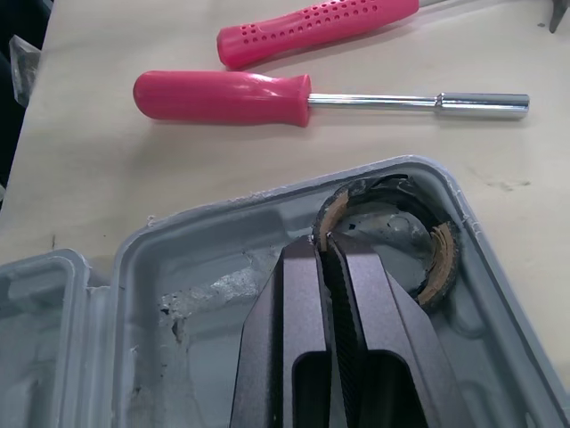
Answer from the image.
I'm trying to tell which is farther from the camera, the tape roll seen at (441, 263) or the open tool case seen at (179, 268). Use a full sentence.

Comparing the tape roll seen at (441, 263) with the open tool case seen at (179, 268), the object at greater depth is the open tool case.

How far away does the spot at pixel (88, 159) sit from the point where this was shot? Use a full sentence.

The z-distance from the camera to the spot at pixel (88, 159) is 195 mm.

Can you tell how far the spot at pixel (440, 97) is from the camera? Use a full sentence.

Along the camera's viewing axis, the spot at pixel (440, 97) is 157 mm out.

